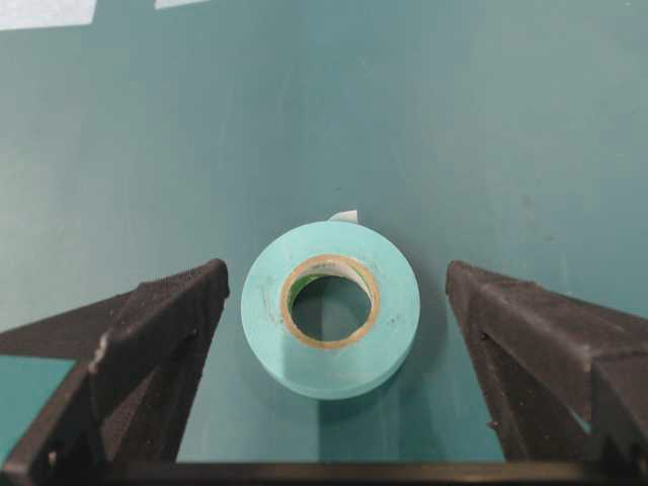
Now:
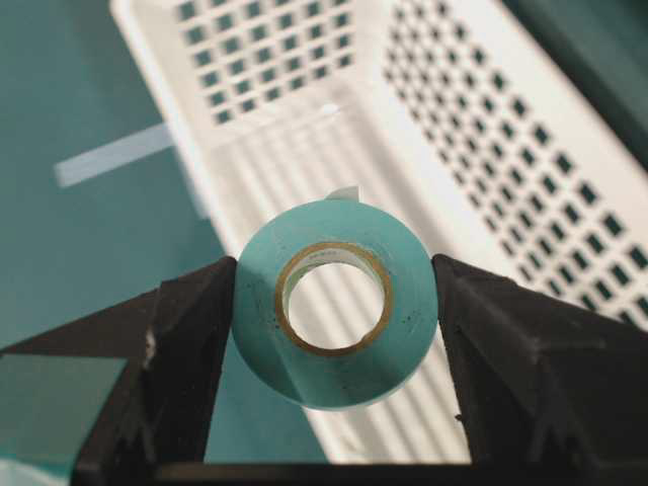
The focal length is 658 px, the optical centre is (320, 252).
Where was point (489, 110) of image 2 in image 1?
out of view
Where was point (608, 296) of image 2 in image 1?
out of view
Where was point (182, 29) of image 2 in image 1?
out of view
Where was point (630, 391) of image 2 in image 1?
on the gripper
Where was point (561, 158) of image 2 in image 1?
out of view
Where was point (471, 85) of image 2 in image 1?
out of view
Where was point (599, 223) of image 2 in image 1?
out of view
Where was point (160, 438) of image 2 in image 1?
on the gripper
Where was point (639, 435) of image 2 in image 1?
on the gripper
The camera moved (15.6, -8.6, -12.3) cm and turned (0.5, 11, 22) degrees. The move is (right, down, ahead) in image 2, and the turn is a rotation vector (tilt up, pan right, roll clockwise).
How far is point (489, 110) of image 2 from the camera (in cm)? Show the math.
Match in image 1: out of view, so can't triangulate
Estimated depth ≈ 29.7 cm
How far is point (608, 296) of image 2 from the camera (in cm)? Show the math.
Match in image 1: out of view, so can't triangulate
Estimated depth ≈ 26.9 cm
